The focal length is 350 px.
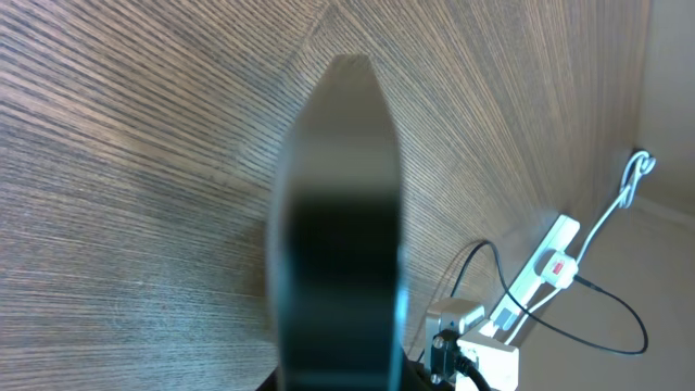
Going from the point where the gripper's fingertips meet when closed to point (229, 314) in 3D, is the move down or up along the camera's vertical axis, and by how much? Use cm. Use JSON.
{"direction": "down", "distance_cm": 3.3}

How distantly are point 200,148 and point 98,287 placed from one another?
0.071 meters

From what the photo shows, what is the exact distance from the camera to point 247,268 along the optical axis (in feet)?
0.623

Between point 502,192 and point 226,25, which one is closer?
point 226,25

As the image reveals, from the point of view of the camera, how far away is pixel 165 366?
7.25 inches

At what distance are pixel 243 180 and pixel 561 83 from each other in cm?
32.5

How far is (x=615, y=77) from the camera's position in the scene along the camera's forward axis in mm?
423

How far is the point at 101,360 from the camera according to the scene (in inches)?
6.26

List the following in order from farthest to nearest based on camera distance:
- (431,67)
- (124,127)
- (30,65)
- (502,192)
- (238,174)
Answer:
(502,192) > (431,67) > (238,174) > (124,127) > (30,65)

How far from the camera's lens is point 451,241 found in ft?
1.108

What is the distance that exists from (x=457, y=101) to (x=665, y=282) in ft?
2.674

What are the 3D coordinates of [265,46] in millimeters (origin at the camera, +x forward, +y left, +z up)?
(143, 34, 61)

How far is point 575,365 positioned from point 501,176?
683mm

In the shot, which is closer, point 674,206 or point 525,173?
point 525,173

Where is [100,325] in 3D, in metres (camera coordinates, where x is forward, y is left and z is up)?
(0.151, 0.108, -0.056)

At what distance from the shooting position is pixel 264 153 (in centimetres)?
16.6

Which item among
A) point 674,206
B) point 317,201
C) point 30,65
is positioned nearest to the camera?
point 317,201

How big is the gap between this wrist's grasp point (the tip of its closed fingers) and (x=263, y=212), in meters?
0.098

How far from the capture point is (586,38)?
328mm

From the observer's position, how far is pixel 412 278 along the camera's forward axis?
318 mm

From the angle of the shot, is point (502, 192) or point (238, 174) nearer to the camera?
point (238, 174)

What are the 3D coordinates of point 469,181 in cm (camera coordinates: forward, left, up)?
(30.6, -10.6, 1.3)

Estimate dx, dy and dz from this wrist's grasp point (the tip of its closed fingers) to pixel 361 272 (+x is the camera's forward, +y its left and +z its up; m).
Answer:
(-0.041, -0.003, 0.022)

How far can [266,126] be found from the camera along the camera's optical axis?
0.160m

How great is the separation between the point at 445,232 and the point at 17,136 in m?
0.291

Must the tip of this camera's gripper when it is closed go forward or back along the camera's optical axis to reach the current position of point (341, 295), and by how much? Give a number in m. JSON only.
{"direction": "back", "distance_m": 0.040}

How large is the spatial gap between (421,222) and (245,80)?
18.6 cm
